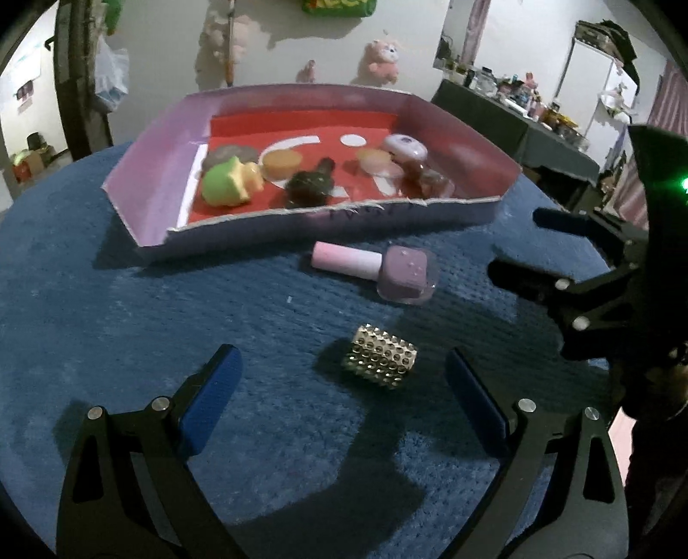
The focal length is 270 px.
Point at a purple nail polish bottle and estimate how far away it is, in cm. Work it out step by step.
Pixel: (404, 272)
Edges: (312, 260), (436, 280)
Size in pixels = sqrt((436 - 312)**2 + (280 - 260)**2) = 126 px
Actual size ~ 7.7 cm
Depth = focal length * actual size / size in pixels = 270 * 7.7 / 126 = 16.5 cm
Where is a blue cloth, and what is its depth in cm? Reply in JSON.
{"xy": [316, 462], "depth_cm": 9.8}
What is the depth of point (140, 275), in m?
0.14
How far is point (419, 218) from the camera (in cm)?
19.0
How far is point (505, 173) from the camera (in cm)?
20.7
